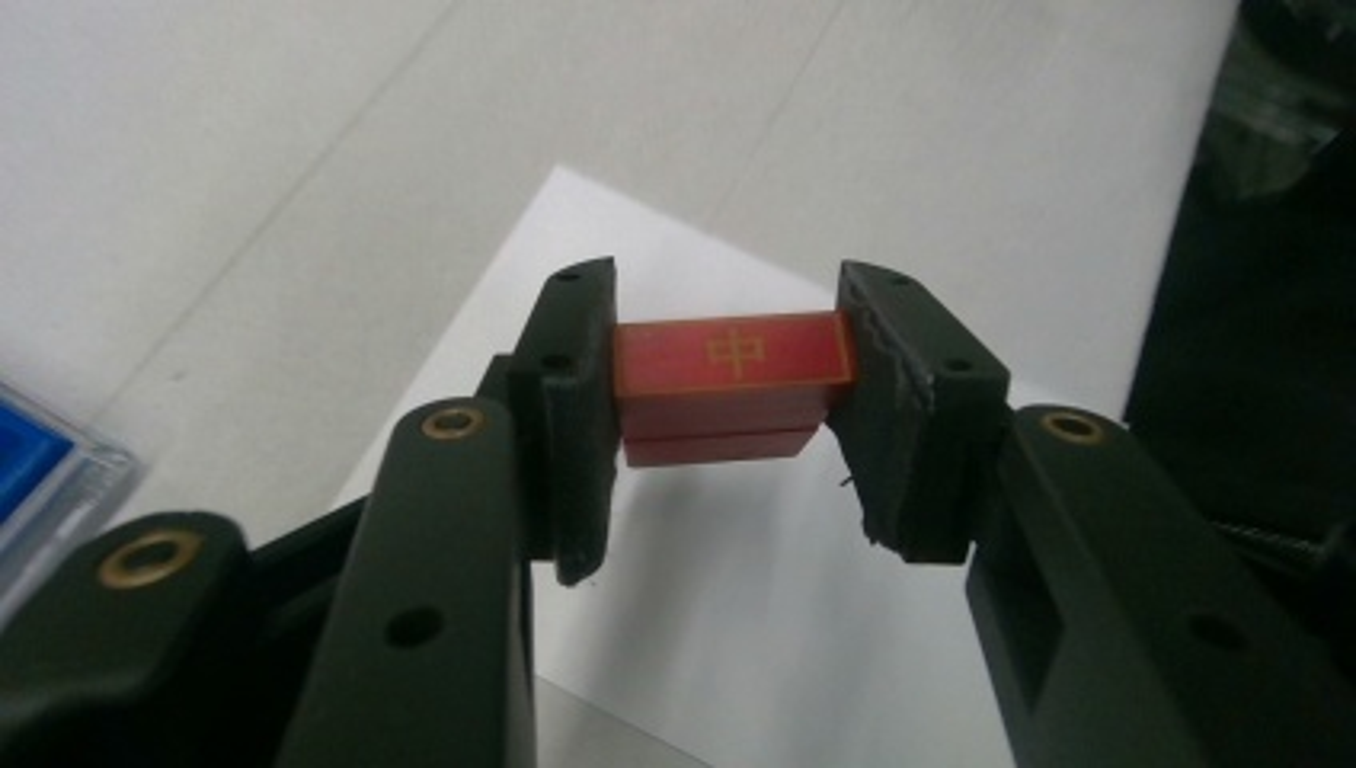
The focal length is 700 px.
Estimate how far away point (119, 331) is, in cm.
15.1
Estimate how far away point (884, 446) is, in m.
0.09
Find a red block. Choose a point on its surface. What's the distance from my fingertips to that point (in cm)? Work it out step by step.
Where the fingertips would meet: at (708, 354), depth ≈ 10.8 cm
Red block: at (730, 382), depth ≈ 10.0 cm
Forward = object depth − fingertip depth = 10.0 − 10.8 = -0.8 cm
Right of the fingertips ≈ 0.3 cm
Down from the fingertips ≈ 0.4 cm
Straight-line distance = √(forward² + right² + down²) = √((-0.8)² + 0.3² + 0.4²) = 0.9 cm
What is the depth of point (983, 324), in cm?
16.9
